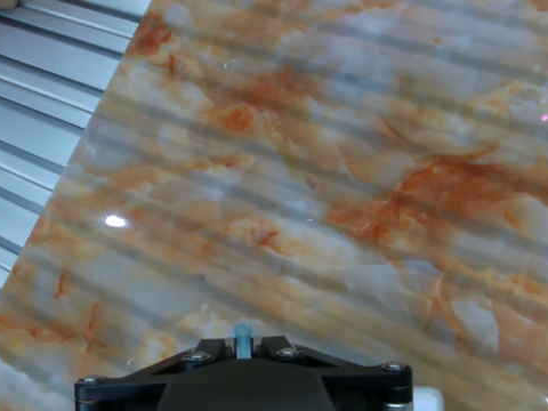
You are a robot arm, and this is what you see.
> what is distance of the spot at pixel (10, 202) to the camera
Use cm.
The spot at pixel (10, 202) sits about 47.0 cm away.
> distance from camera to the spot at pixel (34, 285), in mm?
Depth: 441 mm.
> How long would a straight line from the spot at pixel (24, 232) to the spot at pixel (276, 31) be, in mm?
That's roughly 288 mm.
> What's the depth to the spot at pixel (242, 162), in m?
It's about 0.429 m away.
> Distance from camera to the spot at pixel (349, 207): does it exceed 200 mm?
yes
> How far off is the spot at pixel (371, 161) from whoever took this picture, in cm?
It's 40.5 cm away.
